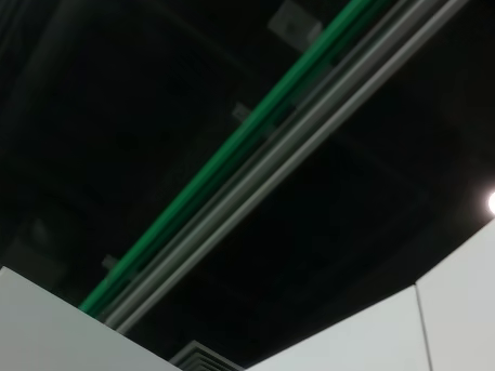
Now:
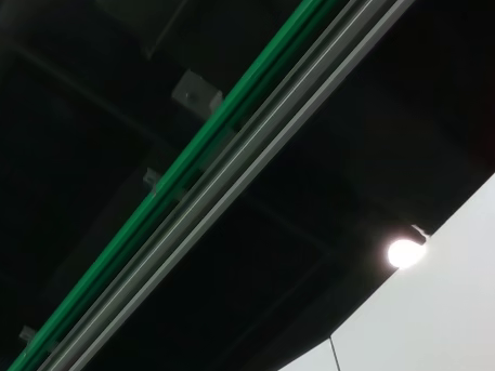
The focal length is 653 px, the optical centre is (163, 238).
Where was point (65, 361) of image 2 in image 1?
[145, 290]
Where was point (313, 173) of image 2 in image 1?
[412, 113]
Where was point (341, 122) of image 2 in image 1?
[448, 59]
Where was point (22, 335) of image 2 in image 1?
[104, 263]
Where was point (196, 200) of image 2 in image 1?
[285, 137]
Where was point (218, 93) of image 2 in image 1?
[317, 24]
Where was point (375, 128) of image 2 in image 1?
[485, 66]
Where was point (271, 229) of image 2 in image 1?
[361, 171]
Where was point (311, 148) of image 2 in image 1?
[412, 86]
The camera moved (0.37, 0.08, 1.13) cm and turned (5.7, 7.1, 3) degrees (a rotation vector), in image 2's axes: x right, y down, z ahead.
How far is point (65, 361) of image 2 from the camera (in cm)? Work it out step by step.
Same point in image 1: (145, 290)
Lens distortion: small
With the camera's turn undone = (145, 290) rotated by (-5.7, -7.1, -3) degrees = (67, 360)
Shift in x = 67 - 65 = 2 px, too small to triangulate
Depth ≈ 250.8 cm
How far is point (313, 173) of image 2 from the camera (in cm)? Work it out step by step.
Same point in image 1: (412, 113)
Lens distortion: small
With the camera's turn undone = (412, 113) rotated by (-5.7, -7.1, -3) degrees = (315, 173)
Shift in x = 315 - 313 = 2 px, too small to triangulate
Depth ≈ 225.3 cm
